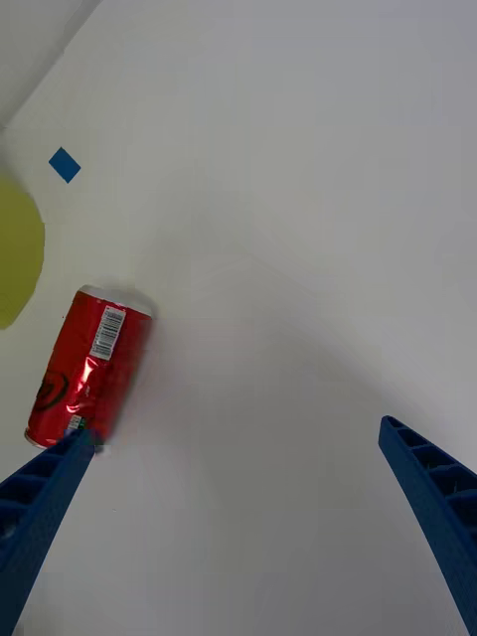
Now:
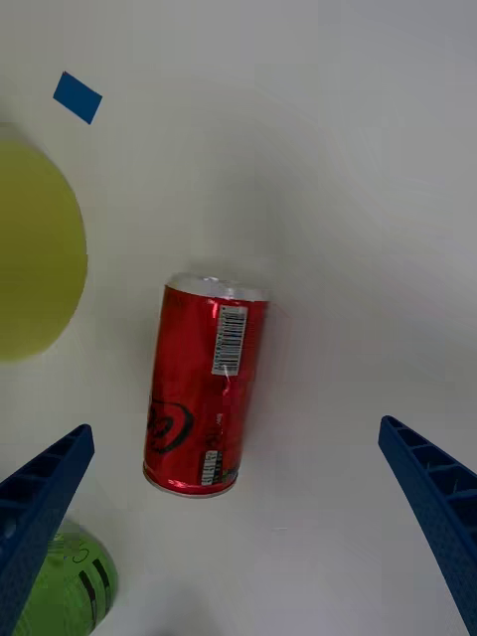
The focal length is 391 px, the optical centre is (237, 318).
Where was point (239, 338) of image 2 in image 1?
[115, 332]
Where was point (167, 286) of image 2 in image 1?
[78, 290]
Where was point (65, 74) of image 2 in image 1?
[60, 149]
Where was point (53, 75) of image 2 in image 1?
[52, 148]
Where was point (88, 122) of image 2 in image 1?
[67, 182]
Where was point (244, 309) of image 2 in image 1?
[123, 312]
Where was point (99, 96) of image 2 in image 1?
[79, 167]
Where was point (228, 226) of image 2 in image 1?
[141, 265]
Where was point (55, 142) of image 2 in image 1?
[41, 191]
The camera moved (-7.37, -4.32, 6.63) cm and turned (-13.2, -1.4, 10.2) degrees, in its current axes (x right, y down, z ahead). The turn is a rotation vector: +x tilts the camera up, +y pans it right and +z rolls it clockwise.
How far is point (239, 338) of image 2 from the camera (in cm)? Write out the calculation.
Same point in image 1: (115, 332)
Lens distortion: small
With the camera's turn undone = (115, 332) rotated by (13.2, 1.4, -10.2) degrees = (120, 263)
Shift in x = 120 - 239 = -119 px
Pixels from centre = 120 - 237 = -117 px
Depth = (focal length · move right - pixels from centre · move ahead) / shift = (391 · (-7.37) - (-117) · 6.63) / (-119) = (-2881.67 - (-775.71)) / (-119) = -2105.96 / (-119) = 17.7 cm
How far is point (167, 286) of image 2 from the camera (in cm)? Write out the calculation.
Same point in image 1: (78, 290)
Lens distortion: small
With the camera's turn undone = (78, 290) rotated by (13.2, 1.4, -10.2) degrees = (73, 227)
Shift in x = 73 - 167 = -94 px
Pixels from centre = 73 - 237 = -164 px
Depth = (focal length · move right - pixels from centre · move ahead) / shift = (391 · (-7.37) - (-164) · 6.63) / (-94) = (-2881.67 - (-1087.32)) / (-94) = -1794.35 / (-94) = 19.1 cm
